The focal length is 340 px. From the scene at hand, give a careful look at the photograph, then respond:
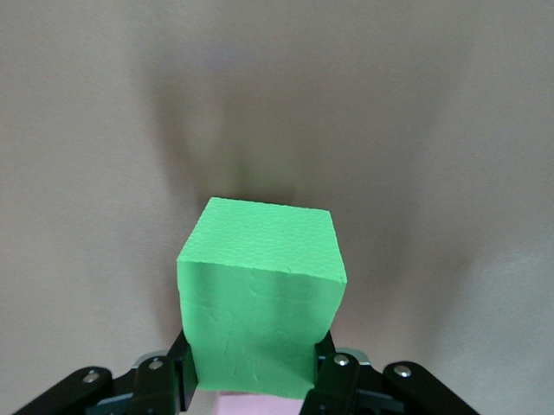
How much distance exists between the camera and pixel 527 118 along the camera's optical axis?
16.9 centimetres

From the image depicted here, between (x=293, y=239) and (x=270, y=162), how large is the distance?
0.156ft

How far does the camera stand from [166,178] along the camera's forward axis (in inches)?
6.36

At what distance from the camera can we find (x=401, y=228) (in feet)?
0.633

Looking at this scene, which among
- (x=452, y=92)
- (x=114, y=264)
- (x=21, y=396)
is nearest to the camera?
(x=452, y=92)

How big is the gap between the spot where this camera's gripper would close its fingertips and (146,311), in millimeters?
78

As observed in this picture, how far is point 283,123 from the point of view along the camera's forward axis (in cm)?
15.6

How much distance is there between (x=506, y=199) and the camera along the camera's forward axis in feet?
0.632

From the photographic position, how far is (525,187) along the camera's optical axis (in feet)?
0.624

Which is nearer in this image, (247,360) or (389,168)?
(247,360)

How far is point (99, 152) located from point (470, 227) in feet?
0.675

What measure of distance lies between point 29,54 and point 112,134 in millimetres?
40

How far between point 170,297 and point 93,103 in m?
0.114

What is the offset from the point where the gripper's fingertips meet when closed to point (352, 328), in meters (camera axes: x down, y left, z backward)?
(0.022, -0.061, -0.065)

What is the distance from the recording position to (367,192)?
0.179 meters

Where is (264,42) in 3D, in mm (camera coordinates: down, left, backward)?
(-69, 6, -139)

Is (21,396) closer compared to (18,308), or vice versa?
(18,308)

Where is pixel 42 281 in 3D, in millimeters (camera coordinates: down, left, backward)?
(40, 129, -181)

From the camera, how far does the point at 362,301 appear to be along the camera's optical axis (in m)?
0.217

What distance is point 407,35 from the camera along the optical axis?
5.66 inches

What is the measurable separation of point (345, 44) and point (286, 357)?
13.0 cm

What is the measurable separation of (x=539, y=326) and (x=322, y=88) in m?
0.253

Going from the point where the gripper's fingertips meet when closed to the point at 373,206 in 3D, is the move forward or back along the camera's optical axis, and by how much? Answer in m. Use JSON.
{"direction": "forward", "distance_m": 0.020}

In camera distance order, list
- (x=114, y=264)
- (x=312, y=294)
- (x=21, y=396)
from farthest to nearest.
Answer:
(x=21, y=396) > (x=114, y=264) > (x=312, y=294)

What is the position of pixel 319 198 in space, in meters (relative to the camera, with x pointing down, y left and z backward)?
(-0.006, -0.021, -0.177)

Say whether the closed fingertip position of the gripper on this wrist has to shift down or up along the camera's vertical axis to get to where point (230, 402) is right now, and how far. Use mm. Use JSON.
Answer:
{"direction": "down", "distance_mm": 29}
